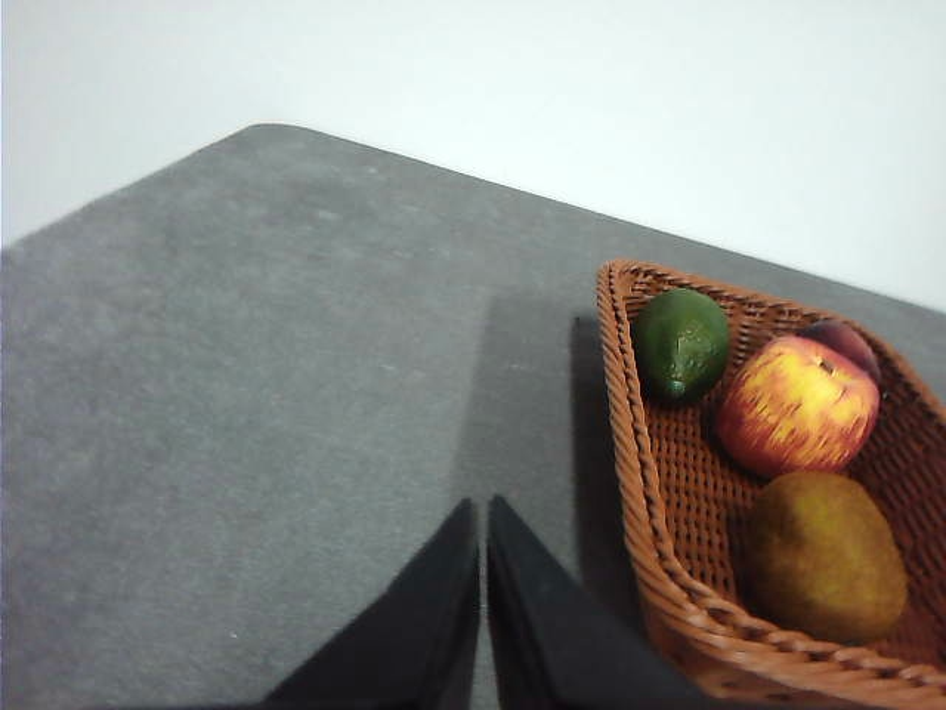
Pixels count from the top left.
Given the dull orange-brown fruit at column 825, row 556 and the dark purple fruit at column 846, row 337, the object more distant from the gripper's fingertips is the dark purple fruit.
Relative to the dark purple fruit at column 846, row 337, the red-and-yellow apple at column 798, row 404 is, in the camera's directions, 2 inches left, 1 inch down and 3 inches back.
